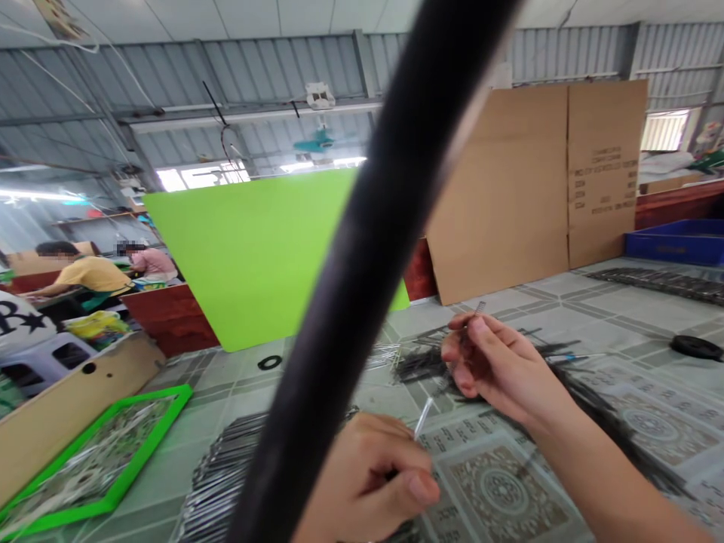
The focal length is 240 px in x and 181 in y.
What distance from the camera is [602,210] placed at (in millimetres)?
904

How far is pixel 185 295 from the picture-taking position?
69.0 centimetres

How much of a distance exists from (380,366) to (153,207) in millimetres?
759

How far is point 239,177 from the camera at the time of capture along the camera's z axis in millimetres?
3317

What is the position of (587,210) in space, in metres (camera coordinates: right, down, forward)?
(0.869, -0.312, 0.888)

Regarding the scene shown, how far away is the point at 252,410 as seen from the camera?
49.5 centimetres

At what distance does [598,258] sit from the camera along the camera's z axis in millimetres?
992

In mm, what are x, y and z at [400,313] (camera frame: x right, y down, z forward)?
(132, 184, 786)

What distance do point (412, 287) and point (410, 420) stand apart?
52.7cm

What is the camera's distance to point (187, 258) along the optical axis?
0.67 m

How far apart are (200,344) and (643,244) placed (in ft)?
5.80

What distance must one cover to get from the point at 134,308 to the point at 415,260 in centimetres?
86.5

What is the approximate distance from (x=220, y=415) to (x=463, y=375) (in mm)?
571

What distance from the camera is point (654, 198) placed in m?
0.95

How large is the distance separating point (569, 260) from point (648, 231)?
0.39 metres

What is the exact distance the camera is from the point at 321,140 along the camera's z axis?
115.7 cm

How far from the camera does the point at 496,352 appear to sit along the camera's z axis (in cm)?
17.6

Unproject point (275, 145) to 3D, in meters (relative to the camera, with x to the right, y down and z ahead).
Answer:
(-1.141, -2.246, 3.203)
